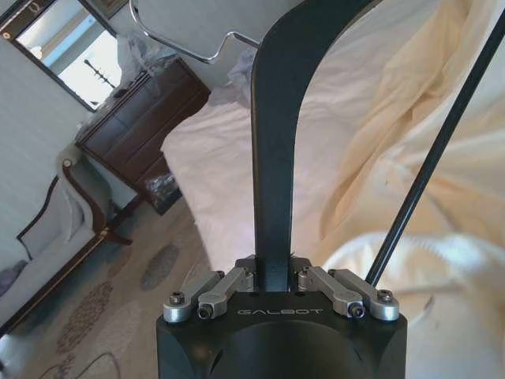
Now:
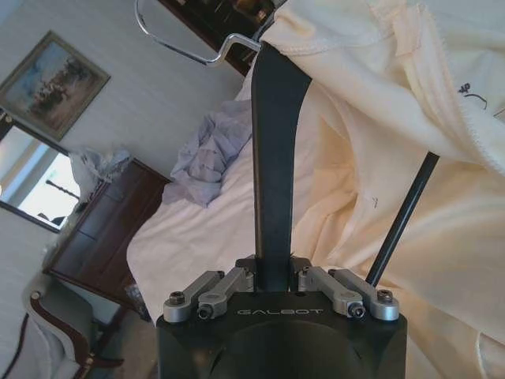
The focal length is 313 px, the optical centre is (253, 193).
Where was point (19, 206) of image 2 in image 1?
[59, 76]
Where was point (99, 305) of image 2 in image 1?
[118, 190]
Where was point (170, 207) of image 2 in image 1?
[215, 108]
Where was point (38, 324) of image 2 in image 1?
[65, 188]
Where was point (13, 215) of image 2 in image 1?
[54, 84]
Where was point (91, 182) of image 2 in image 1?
[134, 71]
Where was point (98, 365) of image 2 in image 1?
[110, 239]
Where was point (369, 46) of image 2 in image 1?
out of view
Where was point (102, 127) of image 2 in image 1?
[153, 16]
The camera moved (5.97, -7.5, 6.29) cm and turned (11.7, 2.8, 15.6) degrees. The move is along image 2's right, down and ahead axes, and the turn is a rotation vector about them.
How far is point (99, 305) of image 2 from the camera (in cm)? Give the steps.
Match in image 1: (118, 190)
Lens distortion: small
With the camera's turn undone = (118, 190) rotated by (-11.7, -2.8, -15.6) degrees = (108, 296)
Shift in x = 108 - 99 = 9 px, too small to triangulate
Estimated depth ≈ 291.6 cm
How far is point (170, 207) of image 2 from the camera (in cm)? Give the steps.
Match in image 1: (215, 108)
Lens distortion: small
With the camera's turn undone = (215, 108) rotated by (-11.7, -2.8, -15.6) degrees = (188, 188)
Shift in y = 188 - 207 = -19 px
Pixels from centre = 188 - 193 = -5 px
Depth = (focal length * move down - pixels from centre * move ahead) / shift = (313 * (-7.5) - (-5) * 6.29) / (-19) = (-2347.5 - (-31.45)) / (-19) = -2316.05 / (-19) = 121.9 cm
